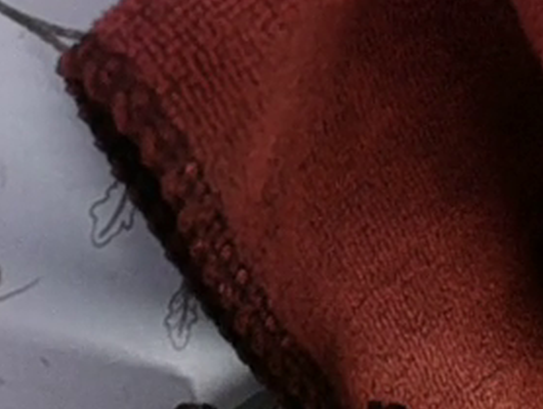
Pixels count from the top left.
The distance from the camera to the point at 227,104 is 7.9 centimetres.
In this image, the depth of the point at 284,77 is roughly 8.4 centimetres.
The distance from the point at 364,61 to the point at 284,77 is 1.6 centimetres.
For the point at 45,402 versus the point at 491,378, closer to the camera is the point at 45,402.
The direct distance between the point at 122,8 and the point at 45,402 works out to 5.6 centimetres.
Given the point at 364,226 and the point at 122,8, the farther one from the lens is the point at 364,226.
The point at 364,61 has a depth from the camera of 9.3 centimetres.
